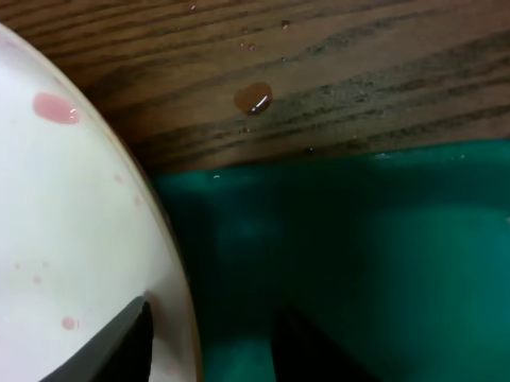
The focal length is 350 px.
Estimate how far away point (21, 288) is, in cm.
10.5
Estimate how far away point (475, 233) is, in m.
0.086
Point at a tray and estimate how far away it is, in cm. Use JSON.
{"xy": [384, 244], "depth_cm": 9.1}
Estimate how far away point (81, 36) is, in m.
0.119
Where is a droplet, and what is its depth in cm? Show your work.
Location: (255, 98)
Opposite edges: (237, 107), (271, 92)
Size in the image = sqrt((271 - 237)**2 + (107 - 92)**2) = 37 px
Actual size ~ 1.1 cm
Distance = focal length * actual size / size in the image = 350 * 1.1 / 37 = 10.4 cm
